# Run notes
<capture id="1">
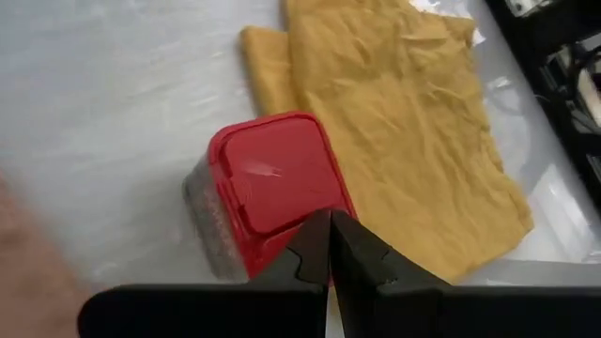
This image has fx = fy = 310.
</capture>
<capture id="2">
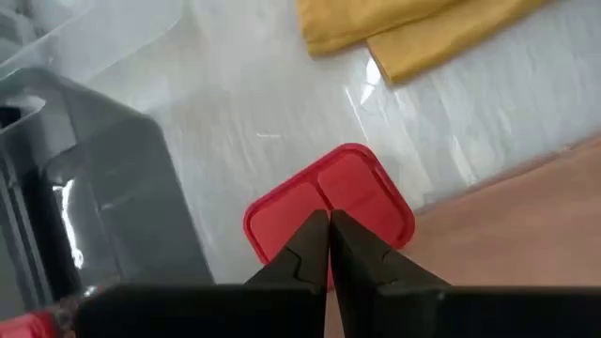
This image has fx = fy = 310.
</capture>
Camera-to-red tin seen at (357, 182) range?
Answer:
11.9 cm.
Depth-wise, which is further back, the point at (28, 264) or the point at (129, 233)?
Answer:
The point at (28, 264).
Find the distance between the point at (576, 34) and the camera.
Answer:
17.5 cm.
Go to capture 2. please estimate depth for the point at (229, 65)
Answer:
22.3 cm.
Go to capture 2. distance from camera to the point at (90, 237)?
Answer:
24.3 cm.
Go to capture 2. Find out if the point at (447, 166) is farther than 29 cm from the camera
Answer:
No.
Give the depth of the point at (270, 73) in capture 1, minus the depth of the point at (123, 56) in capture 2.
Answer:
-5.2 cm.
